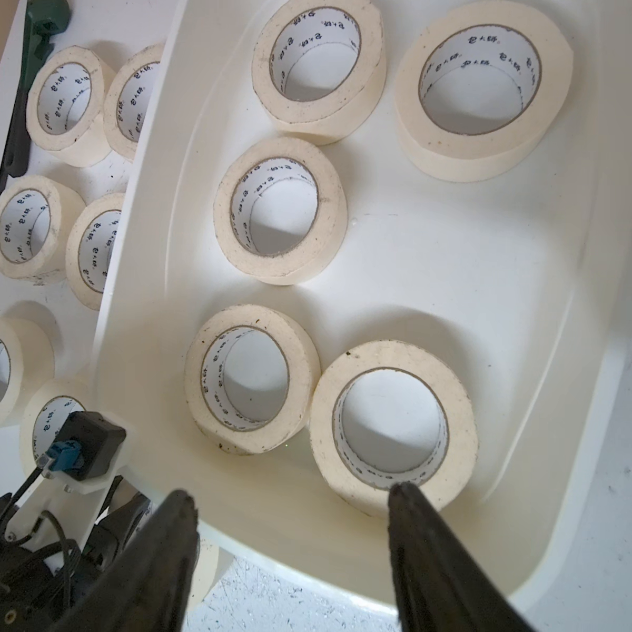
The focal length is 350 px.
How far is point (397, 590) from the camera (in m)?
0.087
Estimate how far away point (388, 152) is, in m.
0.312
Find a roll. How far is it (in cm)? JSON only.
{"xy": [497, 33], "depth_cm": 26.5}
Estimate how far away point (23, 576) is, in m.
0.230
